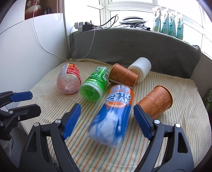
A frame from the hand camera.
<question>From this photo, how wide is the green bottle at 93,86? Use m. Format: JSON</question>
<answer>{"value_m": 0.059}</answer>
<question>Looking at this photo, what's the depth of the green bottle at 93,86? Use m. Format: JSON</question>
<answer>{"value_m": 0.200}</answer>
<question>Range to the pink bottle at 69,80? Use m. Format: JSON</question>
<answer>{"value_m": 0.235}</answer>
